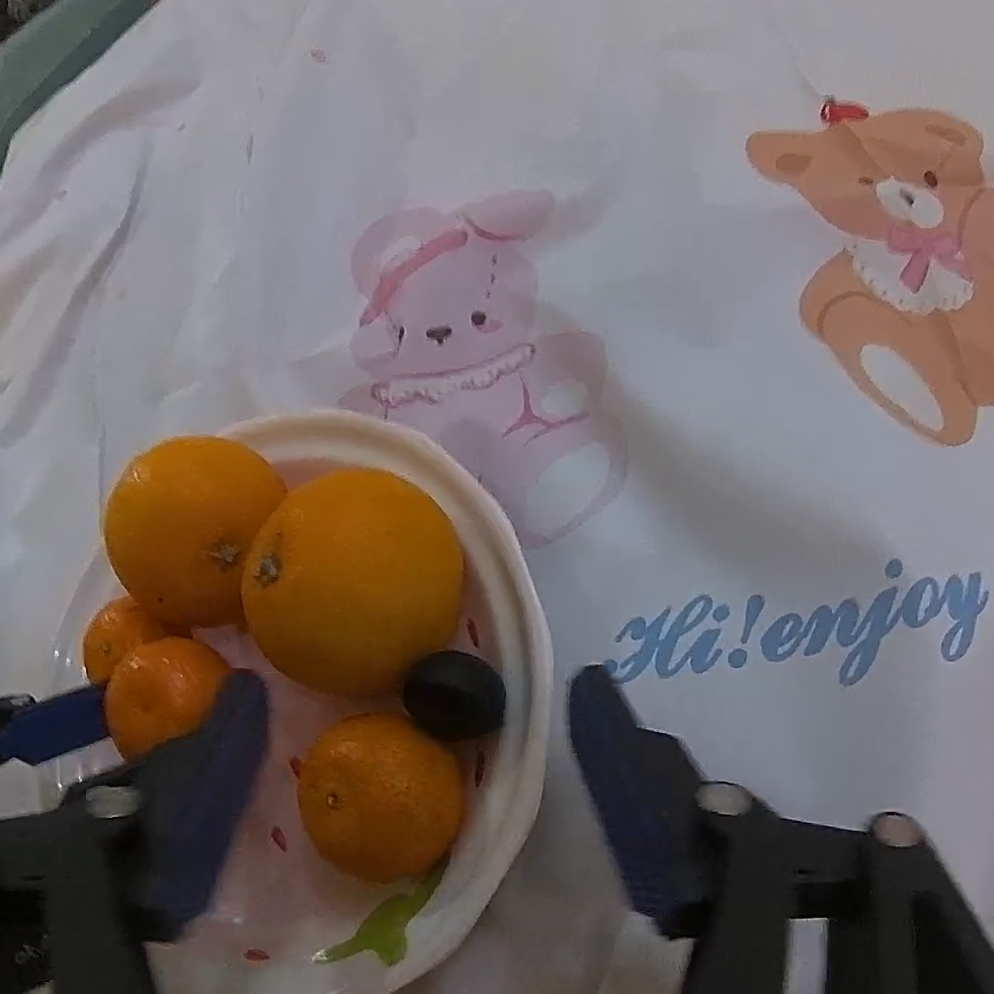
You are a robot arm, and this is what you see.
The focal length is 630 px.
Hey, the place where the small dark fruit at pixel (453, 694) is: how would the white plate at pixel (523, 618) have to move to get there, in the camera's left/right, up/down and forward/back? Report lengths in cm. 1.7cm left, then 1.7cm down, then 0.5cm back.
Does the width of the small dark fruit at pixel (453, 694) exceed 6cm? Nope.
